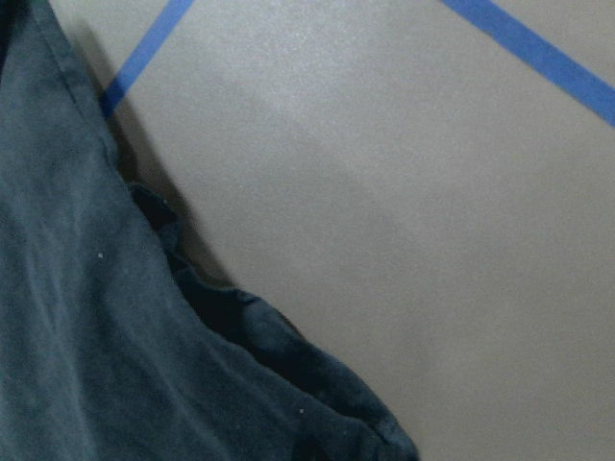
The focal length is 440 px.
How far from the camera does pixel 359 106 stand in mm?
171

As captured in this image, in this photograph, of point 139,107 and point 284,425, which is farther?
point 139,107

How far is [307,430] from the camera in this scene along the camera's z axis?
15.9 centimetres

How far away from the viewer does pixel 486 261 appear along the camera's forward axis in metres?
0.156

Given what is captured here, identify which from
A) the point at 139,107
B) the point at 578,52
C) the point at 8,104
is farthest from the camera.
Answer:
the point at 139,107

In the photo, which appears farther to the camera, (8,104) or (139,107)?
(139,107)

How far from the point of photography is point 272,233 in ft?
0.587

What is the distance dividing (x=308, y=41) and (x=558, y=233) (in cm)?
11.7

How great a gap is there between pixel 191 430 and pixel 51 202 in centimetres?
10.0

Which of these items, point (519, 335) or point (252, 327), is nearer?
point (519, 335)

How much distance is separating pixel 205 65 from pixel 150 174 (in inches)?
2.08

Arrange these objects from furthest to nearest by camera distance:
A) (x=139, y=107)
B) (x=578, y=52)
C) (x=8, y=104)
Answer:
(x=139, y=107), (x=8, y=104), (x=578, y=52)

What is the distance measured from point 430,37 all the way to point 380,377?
12.7cm

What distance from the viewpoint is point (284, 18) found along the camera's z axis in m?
0.181

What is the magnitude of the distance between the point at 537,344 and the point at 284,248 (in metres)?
0.096

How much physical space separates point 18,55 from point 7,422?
16.3 centimetres

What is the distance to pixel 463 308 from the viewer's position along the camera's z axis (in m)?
0.157

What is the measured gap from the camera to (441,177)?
0.529ft

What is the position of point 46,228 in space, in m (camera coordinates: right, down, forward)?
(-0.099, 0.000, 0.167)

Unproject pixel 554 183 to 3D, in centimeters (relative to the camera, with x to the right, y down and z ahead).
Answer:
(8.4, -1.5, 15.1)

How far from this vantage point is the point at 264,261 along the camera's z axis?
0.179 metres

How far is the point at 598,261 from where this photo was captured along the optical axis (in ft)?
0.479

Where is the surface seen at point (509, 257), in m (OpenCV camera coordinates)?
(0.070, 0.010, 0.154)
